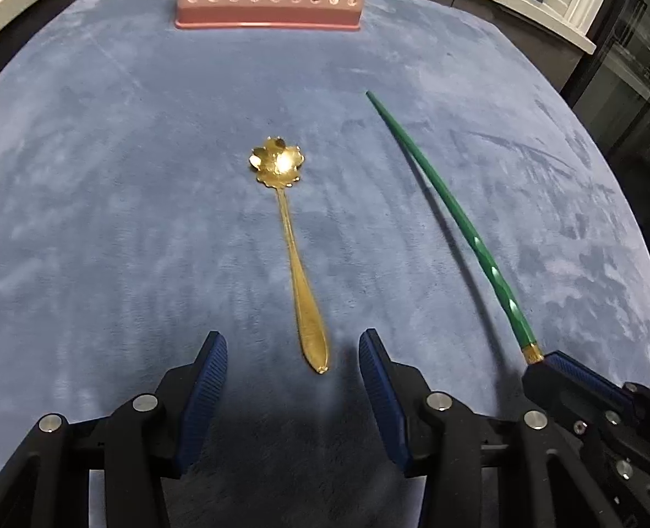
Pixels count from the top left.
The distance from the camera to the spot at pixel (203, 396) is 8.9 cm.
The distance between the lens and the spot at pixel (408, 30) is 31.3 cm.
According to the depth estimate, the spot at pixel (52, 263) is 12.7 cm from the camera.
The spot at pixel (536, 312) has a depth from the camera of 17.0 cm.
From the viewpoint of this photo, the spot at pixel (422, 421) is 7.7 cm away.
